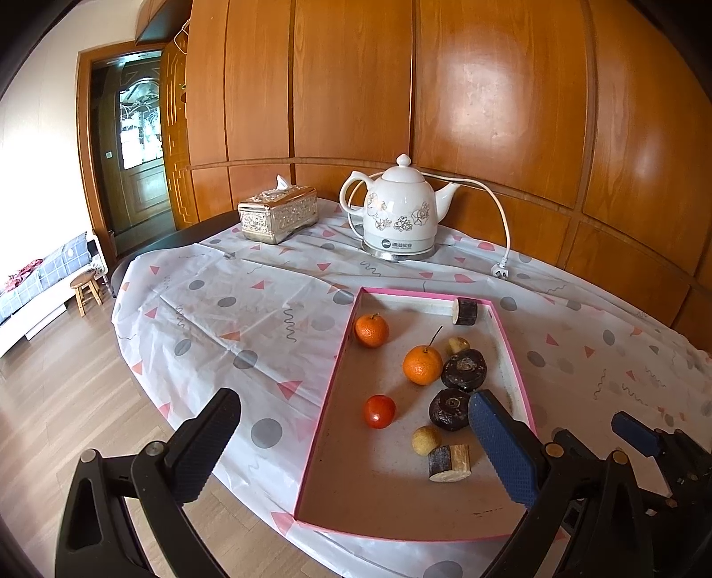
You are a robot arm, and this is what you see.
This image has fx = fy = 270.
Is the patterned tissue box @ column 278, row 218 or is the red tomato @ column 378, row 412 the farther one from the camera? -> patterned tissue box
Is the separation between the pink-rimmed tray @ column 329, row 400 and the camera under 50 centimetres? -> Yes.
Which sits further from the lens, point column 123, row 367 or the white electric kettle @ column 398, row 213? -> point column 123, row 367
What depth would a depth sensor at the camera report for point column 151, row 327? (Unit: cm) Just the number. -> 33.7
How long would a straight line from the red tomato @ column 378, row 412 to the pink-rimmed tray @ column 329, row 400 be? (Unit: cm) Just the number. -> 4.4
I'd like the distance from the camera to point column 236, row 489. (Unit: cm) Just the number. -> 19.4
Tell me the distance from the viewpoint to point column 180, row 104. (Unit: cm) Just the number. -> 133.5
